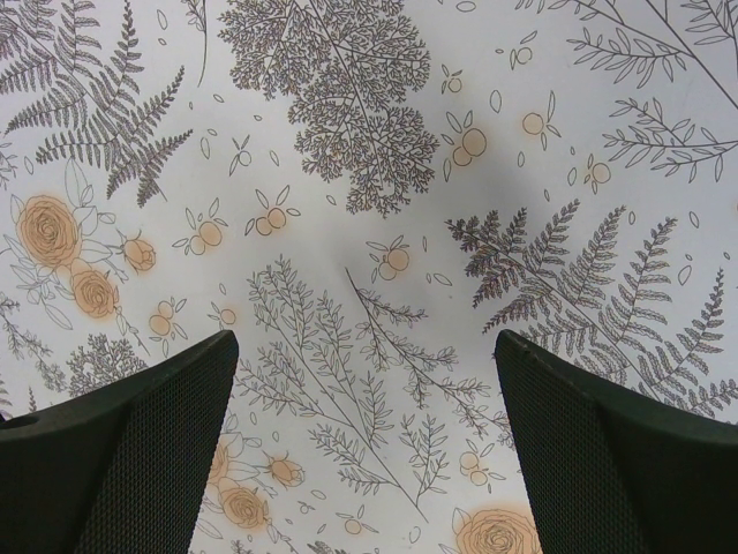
Q1. Where along the depth axis is the surface at (597, 472), counting from the camera? Give it in cm. No need to be exact. Tell me briefly.
A1. Maybe 8 cm.

Q2. is the surface at (687, 390) further away than 25 cm from cam
Write 1 for yes and 0 for no.
A2. 0

Q3. Camera distance of the surface at (662, 519)? Give it in cm. No need to be exact. Tell me briefly.
A3. It's 7 cm away.

